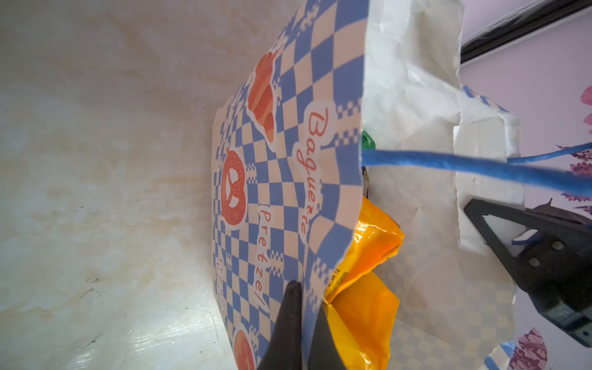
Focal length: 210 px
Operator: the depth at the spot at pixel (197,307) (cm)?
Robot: roughly 27.6 cm
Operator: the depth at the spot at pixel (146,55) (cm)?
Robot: roughly 26.3 cm
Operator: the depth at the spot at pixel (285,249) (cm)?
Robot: roughly 10.8 cm
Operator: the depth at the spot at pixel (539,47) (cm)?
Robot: roughly 55.1 cm
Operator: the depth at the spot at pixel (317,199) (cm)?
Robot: roughly 7.8 cm
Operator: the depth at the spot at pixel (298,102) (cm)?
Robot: roughly 8.9 cm
